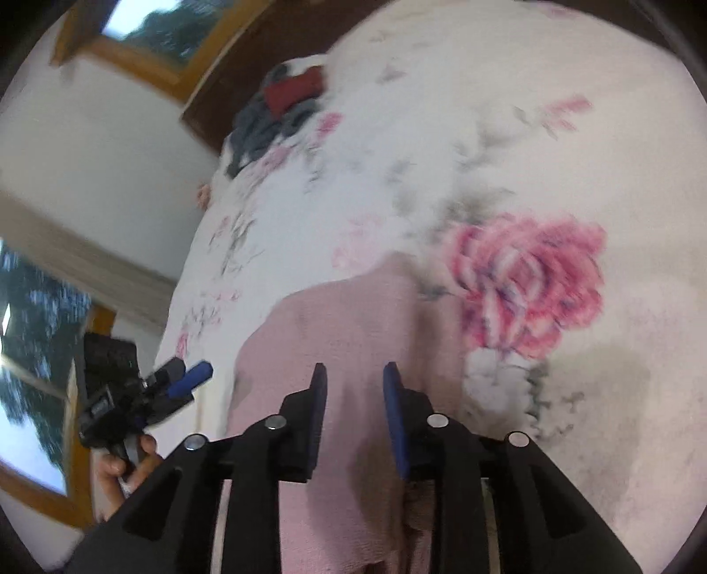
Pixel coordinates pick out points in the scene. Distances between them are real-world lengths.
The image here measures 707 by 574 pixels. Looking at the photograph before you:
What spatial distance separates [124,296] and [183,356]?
0.95 metres

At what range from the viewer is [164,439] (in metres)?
0.53

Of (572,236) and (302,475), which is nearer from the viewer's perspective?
(302,475)

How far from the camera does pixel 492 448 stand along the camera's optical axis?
0.07 meters

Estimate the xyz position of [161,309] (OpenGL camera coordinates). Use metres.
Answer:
(-1.101, -0.046, -1.277)

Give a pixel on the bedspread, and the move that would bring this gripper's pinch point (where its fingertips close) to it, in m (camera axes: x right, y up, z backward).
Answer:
[507, 133], offset (0.136, 0.186, -0.049)

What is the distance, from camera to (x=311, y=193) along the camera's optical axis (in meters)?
0.44

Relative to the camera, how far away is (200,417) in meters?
0.42

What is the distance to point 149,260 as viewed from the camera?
1.32 meters

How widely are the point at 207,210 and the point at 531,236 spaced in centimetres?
141.2

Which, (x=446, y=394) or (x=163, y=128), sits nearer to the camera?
(x=446, y=394)

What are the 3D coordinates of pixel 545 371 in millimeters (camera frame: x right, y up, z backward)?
(99, -37, -112)

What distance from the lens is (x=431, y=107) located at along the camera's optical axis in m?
0.28

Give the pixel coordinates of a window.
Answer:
(27,375)

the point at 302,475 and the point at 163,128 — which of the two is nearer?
the point at 302,475

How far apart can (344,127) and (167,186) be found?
1.75m

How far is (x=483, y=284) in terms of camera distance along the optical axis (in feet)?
0.52

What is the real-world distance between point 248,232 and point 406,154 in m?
0.47

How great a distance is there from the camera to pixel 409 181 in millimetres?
252
